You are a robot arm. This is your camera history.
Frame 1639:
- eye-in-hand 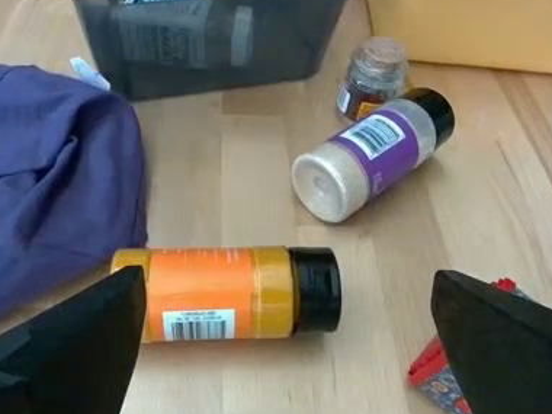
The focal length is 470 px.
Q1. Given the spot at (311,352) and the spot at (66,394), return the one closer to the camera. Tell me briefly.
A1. It looks like the spot at (66,394) is nearer.

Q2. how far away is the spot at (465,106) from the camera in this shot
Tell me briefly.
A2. Close to 0.39 metres.

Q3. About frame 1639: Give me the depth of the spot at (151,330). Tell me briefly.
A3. Looks like 0.22 metres.

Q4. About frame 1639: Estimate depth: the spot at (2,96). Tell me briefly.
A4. The depth is 0.30 metres.

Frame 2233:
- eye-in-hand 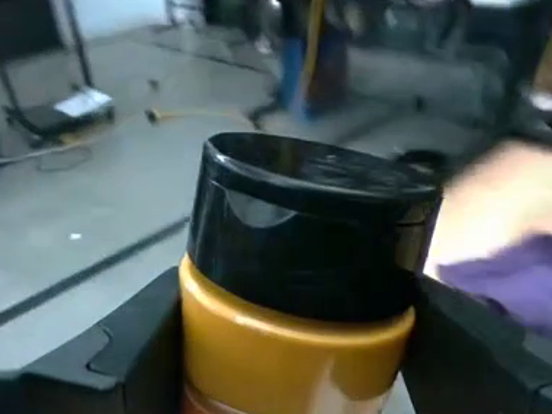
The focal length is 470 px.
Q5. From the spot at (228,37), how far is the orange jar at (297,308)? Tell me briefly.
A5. I get 4.71 metres.

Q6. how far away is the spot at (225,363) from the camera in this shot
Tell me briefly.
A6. That's 0.08 metres.

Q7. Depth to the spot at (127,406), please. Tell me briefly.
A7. Estimated at 0.06 metres.

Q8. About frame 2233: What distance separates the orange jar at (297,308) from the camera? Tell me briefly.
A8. Roughly 0.07 metres.

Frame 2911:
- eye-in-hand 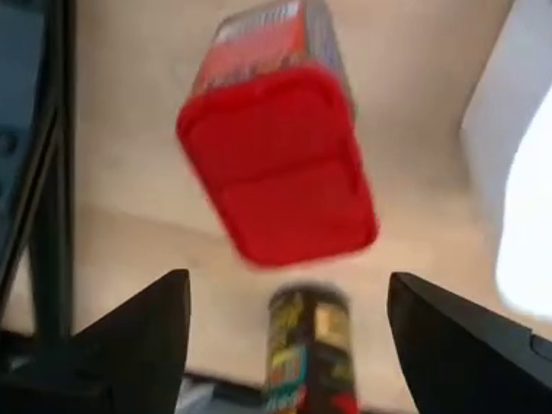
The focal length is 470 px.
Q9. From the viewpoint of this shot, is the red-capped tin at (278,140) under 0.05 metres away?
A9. no

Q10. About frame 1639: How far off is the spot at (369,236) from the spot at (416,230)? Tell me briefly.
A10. Straight line: 0.03 metres.

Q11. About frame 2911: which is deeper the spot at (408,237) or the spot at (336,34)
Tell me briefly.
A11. The spot at (408,237) is deeper.

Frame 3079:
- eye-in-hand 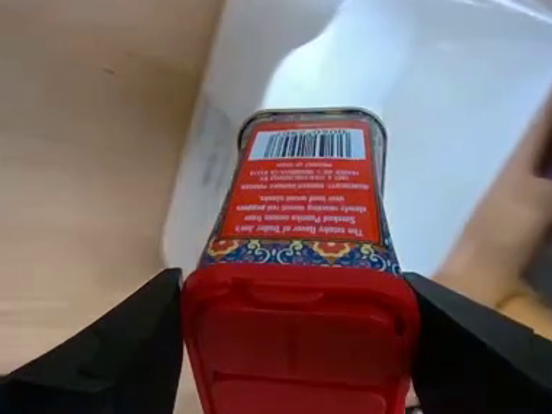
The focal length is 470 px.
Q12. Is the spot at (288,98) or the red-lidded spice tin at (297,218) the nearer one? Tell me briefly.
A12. The red-lidded spice tin at (297,218), I think.

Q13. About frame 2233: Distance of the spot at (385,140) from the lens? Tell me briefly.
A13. Maybe 2.58 metres.

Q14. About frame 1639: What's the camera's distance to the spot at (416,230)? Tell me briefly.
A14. Approximately 0.31 metres.

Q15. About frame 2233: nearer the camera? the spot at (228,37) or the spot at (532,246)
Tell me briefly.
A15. Closer: the spot at (532,246)

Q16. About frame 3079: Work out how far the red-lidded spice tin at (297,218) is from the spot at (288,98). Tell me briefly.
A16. It comes to 0.17 metres.

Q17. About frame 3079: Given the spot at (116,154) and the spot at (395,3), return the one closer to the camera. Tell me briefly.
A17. Going with the spot at (116,154).

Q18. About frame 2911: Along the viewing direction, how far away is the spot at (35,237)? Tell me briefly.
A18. It's about 0.24 metres away.

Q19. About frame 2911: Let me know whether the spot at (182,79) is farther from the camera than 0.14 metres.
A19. yes

